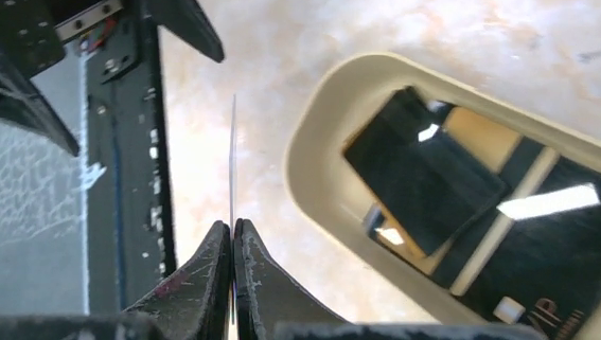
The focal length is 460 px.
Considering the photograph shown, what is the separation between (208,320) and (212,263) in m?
0.03

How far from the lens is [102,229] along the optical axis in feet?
1.45

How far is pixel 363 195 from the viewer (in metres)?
0.29

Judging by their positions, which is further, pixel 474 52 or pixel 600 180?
pixel 474 52

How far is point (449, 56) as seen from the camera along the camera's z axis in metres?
0.27

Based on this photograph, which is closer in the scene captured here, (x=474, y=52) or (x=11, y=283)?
(x=474, y=52)

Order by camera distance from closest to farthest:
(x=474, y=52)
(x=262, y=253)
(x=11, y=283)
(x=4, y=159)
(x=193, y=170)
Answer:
(x=262, y=253)
(x=474, y=52)
(x=193, y=170)
(x=11, y=283)
(x=4, y=159)

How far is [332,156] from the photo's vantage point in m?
0.30

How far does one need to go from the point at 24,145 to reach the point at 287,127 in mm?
432

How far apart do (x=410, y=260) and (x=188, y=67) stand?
0.862ft

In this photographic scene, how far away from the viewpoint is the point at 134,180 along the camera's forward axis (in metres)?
0.43

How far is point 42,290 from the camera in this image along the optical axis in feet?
1.63

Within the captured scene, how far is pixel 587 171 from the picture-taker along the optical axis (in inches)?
8.67

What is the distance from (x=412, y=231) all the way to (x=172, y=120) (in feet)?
0.82

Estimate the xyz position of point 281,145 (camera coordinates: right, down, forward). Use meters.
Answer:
(-0.015, -0.018, 0.335)

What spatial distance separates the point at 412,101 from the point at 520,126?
0.06 meters

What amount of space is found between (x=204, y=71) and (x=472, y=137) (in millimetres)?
238

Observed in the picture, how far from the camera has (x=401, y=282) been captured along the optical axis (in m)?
0.24

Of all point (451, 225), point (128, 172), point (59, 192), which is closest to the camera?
point (451, 225)

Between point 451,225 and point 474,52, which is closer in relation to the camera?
point 451,225

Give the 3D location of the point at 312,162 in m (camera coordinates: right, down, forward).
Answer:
(0.006, -0.005, 0.290)

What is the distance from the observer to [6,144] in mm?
613

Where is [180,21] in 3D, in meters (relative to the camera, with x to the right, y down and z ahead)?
(-0.066, -0.082, 0.247)
